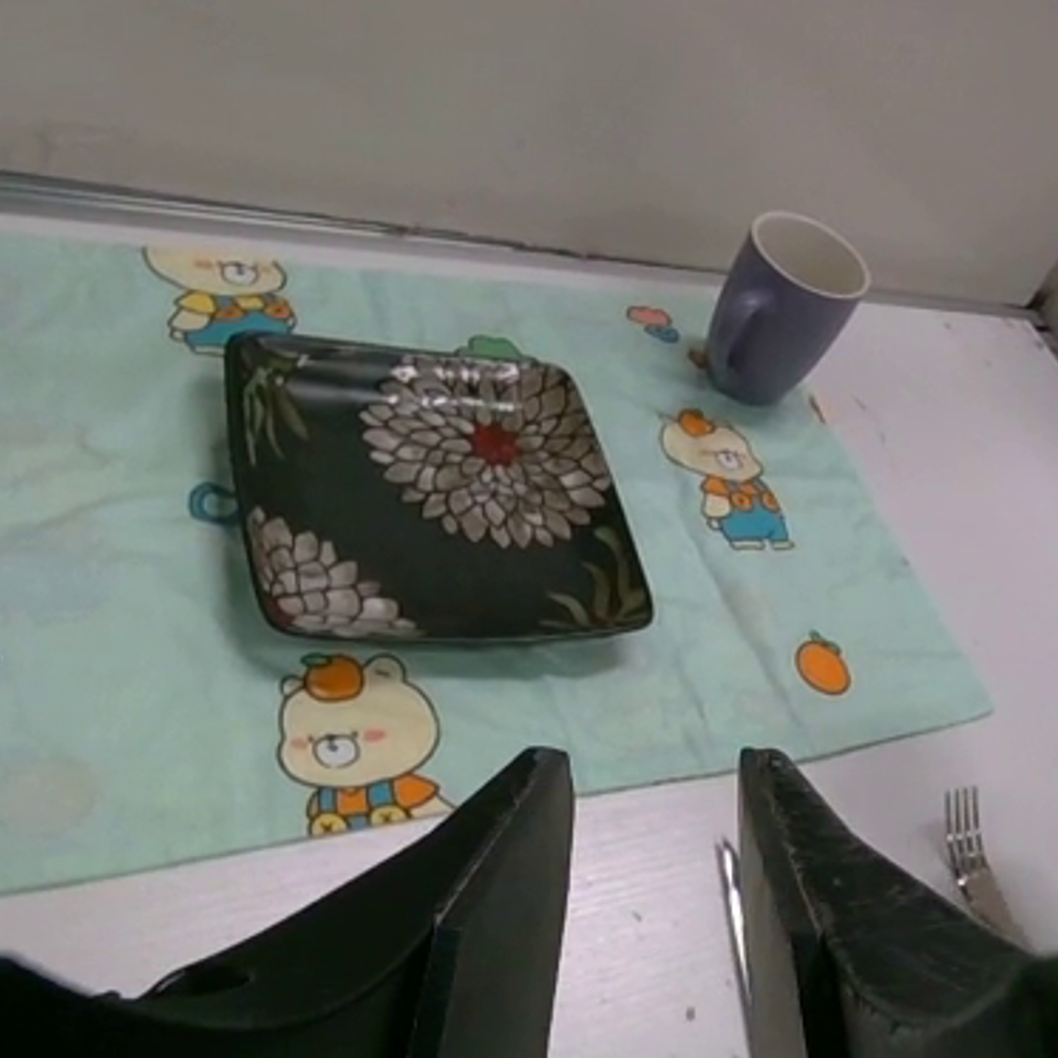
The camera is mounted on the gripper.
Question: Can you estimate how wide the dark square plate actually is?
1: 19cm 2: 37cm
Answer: 1

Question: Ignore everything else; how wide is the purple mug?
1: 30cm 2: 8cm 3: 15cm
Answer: 2

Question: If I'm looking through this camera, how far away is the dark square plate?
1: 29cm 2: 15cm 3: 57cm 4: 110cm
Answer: 3

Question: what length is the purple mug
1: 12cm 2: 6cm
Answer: 1

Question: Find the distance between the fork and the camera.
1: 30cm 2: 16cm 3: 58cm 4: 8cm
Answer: 3

